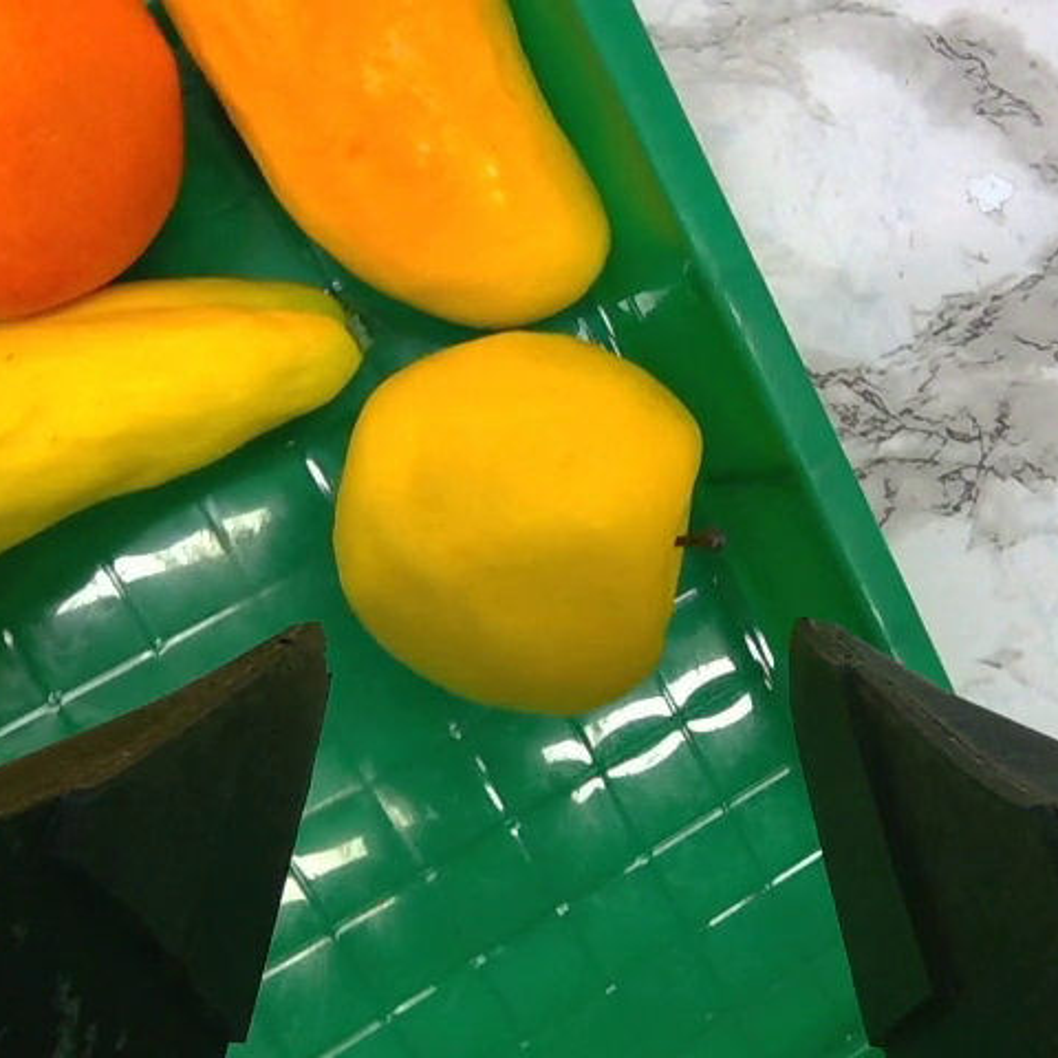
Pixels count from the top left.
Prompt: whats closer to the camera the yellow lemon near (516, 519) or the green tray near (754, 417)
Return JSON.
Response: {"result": "yellow lemon"}

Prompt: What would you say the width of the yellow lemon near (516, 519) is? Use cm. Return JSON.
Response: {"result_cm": 6.5}

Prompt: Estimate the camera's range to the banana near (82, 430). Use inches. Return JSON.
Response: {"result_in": 5.6}

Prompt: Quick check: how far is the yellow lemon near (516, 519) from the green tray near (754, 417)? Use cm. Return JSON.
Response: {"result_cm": 5.8}

